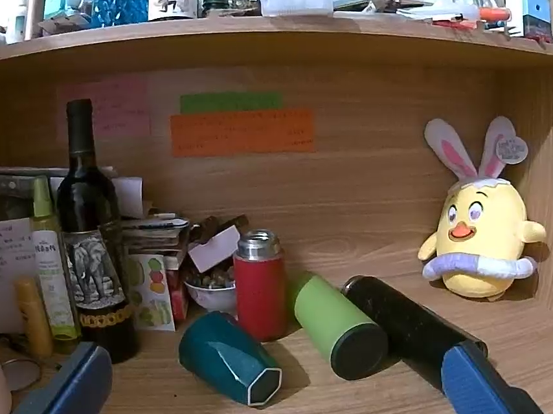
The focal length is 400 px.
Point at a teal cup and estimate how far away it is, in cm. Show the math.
Pixel: (214, 350)
Opposite edges: (187, 327), (278, 390)
Apparent size = sqrt((278 - 187)**2 + (390 - 327)**2) = 111 px
Actual size ~ 10.7 cm
Distance from the camera = focal length * actual size / apparent size = 400 * 10.7 / 111 = 38.6 cm
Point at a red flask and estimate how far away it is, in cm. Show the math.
Pixel: (258, 259)
Opposite edges: (235, 286), (285, 284)
Apparent size = sqrt((285 - 235)**2 + (286 - 284)**2) = 50 px
Actual size ~ 5.8 cm
Distance from the camera = focal length * actual size / apparent size = 400 * 5.8 / 50 = 46.4 cm
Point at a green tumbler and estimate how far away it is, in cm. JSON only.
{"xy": [355, 347], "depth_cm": 37.8}
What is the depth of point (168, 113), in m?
0.539
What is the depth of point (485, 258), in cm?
47.6
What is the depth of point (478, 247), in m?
0.496
